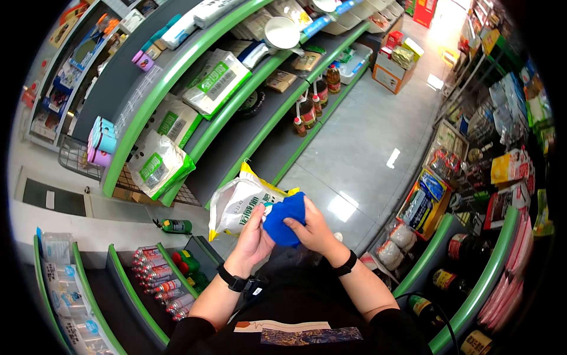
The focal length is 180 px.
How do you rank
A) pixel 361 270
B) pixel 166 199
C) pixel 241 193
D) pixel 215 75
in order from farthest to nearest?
pixel 241 193 > pixel 166 199 > pixel 215 75 > pixel 361 270

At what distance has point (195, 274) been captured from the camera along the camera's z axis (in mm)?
1231

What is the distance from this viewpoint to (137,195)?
113.0 cm

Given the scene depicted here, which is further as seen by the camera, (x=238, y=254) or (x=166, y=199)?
(x=166, y=199)

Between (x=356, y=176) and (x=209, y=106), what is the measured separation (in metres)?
1.115

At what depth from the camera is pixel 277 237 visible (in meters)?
0.335

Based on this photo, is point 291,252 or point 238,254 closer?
point 238,254

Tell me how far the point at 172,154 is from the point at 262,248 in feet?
1.386

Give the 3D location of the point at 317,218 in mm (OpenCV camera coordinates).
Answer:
(67, 80, 343)

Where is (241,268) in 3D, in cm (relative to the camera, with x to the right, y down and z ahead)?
(-8.4, 18.3, 32.9)

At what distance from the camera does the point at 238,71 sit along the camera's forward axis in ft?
1.842

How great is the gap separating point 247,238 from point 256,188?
0.513 m

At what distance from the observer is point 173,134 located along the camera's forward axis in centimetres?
55.7

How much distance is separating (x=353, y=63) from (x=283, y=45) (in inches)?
38.78

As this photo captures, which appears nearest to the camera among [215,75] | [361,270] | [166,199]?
[361,270]

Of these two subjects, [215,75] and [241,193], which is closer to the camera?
[215,75]

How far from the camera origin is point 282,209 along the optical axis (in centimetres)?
32.8

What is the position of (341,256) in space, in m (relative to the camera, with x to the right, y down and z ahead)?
(0.119, 0.160, 0.331)

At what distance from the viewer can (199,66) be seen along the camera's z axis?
538 millimetres

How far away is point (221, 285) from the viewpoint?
0.314 metres

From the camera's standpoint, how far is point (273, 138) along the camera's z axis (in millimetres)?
1246

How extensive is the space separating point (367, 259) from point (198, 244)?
1.244 meters

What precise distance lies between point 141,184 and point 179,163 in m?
0.193
